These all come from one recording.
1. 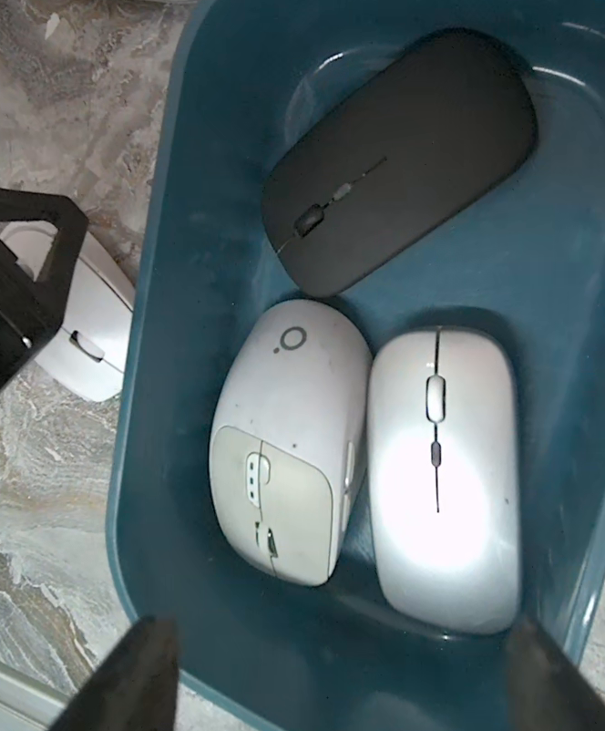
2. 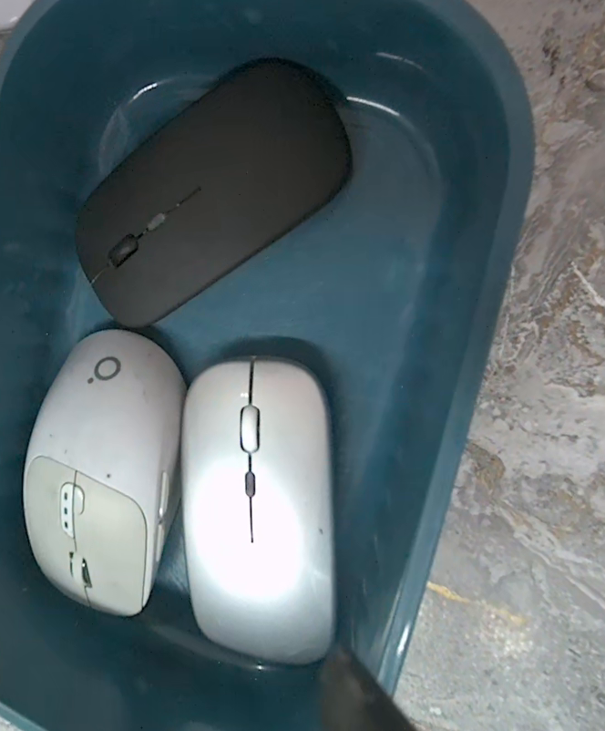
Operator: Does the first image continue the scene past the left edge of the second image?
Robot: yes
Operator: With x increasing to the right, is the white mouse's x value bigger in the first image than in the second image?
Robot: yes
